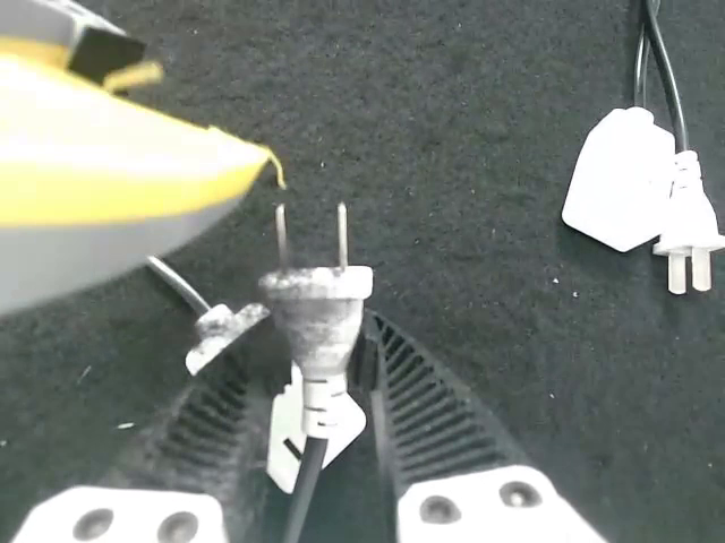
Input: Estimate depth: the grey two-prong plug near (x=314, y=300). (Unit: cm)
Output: About 11.2 centimeters
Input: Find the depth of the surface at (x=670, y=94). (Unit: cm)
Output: About 21.9 centimeters
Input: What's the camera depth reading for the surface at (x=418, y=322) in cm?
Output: About 17.7 centimeters
